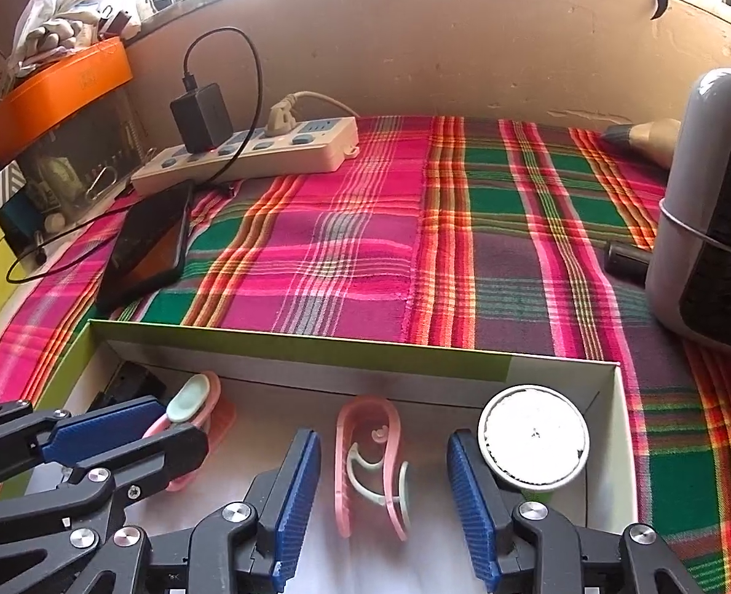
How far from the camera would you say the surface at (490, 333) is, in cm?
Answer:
16.3 cm.
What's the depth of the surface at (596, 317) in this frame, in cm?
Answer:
15.9 cm.
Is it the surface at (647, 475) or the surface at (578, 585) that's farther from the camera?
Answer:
The surface at (647, 475).
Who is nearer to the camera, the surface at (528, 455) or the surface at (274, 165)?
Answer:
The surface at (528, 455).
